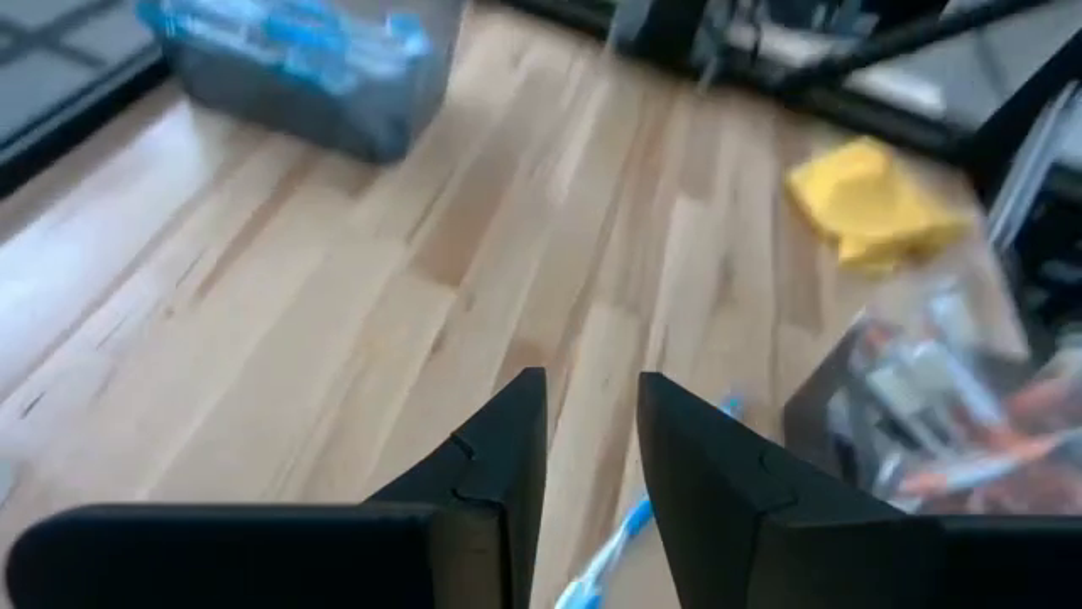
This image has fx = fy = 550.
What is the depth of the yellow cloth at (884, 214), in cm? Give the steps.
Physical size ≈ 11.7 cm
Edge pixels: (838, 149), (912, 254)
Size in the image = √((912 - 838)² + (254 - 149)²) = 128 px
Distance from the camera = focal length × physical size / size in the image = 550 × 11.7 / 128 = 50.3 cm
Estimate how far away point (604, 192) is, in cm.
45.9
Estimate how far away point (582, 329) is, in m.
0.373
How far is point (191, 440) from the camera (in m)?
0.278
